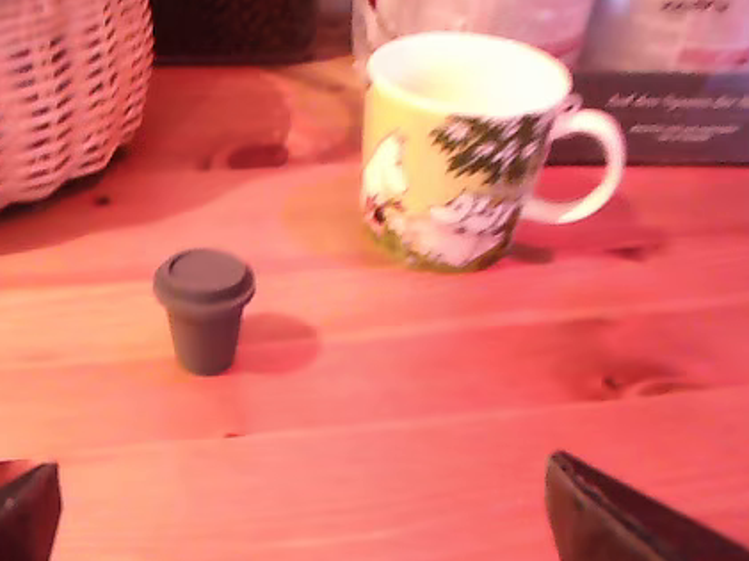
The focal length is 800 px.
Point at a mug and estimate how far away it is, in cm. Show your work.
Position in the image: (461, 150)
Edges: (363, 146), (625, 157)
Size in pixels = sqrt((625 - 363)**2 + (157 - 146)**2) = 262 px
Actual size ~ 10.6 cm
Distance from the camera = focal length * actual size / size in pixels = 800 * 10.6 / 262 = 32.4 cm
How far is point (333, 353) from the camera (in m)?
0.311
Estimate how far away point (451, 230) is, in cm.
33.9
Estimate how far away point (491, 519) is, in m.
0.252
